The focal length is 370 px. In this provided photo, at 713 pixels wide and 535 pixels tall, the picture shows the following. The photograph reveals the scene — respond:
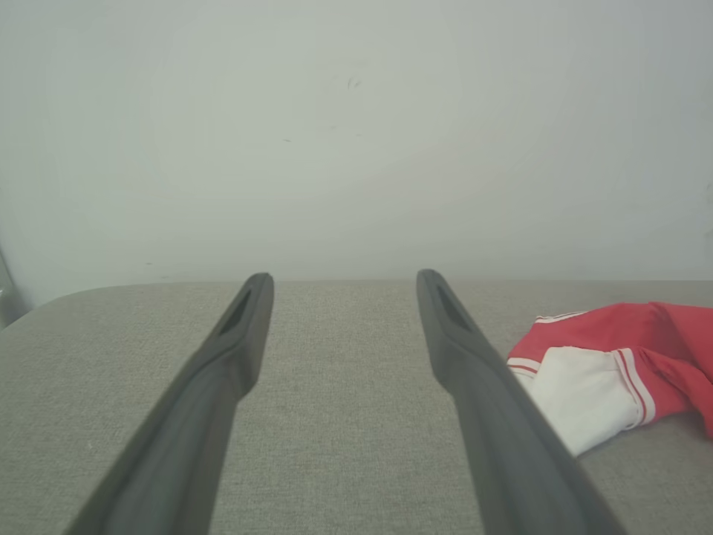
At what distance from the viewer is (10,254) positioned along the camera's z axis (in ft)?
2.188

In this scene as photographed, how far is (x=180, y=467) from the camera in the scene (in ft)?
0.189

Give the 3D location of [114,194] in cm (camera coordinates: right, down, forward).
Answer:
(-41.8, -12.6, 62.4)

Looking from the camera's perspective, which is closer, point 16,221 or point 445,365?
point 445,365

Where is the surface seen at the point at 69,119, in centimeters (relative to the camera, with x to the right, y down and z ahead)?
(-45.9, -23.7, 56.7)

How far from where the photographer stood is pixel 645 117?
0.606 metres

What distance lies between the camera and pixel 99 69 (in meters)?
0.539

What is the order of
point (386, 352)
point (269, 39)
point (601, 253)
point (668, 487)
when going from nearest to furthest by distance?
point (668, 487)
point (386, 352)
point (269, 39)
point (601, 253)

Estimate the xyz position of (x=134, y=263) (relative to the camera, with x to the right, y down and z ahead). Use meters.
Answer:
(-0.416, -0.007, 0.683)

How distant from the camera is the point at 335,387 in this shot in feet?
1.003

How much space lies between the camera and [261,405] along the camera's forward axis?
28.7 cm

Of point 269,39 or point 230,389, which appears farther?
point 269,39

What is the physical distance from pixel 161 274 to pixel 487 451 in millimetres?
740

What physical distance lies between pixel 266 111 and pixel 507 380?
60.1 cm

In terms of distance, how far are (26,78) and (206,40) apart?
28.9 centimetres

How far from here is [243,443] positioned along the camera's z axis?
0.258 metres

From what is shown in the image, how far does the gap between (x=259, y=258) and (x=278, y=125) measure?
24.3 centimetres

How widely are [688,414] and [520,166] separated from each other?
45.9cm

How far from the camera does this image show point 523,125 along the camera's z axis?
604mm

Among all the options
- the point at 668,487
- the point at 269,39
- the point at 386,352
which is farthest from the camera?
the point at 269,39

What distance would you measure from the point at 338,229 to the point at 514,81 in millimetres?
383

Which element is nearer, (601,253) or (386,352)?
(386,352)

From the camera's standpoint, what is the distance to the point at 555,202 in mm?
662
